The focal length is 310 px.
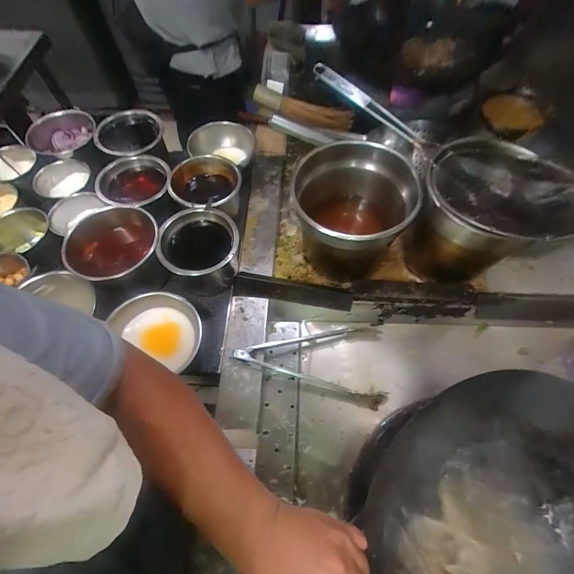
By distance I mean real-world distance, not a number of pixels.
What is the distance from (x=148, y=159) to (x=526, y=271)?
0.93m

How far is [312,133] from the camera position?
0.79m

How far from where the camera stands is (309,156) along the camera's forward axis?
60.1 centimetres

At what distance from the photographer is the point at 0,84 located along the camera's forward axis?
3.082 ft

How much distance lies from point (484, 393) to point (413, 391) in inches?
7.55

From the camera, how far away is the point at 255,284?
26.01 inches

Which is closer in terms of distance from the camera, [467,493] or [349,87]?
[467,493]

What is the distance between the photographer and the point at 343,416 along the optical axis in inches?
22.78

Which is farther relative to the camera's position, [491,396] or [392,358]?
[392,358]

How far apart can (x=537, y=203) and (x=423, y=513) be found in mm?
528

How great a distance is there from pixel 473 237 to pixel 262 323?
1.417ft

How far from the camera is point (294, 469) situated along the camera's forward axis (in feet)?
1.77

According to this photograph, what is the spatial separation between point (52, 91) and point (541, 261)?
1.68m

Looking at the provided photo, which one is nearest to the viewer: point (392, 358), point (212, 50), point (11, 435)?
point (11, 435)

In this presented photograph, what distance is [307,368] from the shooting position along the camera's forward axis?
2.032ft

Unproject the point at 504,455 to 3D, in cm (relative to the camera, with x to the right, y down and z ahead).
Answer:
(32.7, 25.3, 46.7)

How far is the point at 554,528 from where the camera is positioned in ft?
1.44

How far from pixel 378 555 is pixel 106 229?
0.73 meters

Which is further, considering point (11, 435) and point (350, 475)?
point (350, 475)

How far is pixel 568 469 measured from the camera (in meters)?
0.45

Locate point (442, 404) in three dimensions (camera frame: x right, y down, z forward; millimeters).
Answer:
(213, 161, 426)

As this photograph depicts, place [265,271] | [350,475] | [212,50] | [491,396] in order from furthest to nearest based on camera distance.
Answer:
[212,50] → [265,271] → [350,475] → [491,396]

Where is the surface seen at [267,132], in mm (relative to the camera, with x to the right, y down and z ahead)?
(-59, -471, 949)
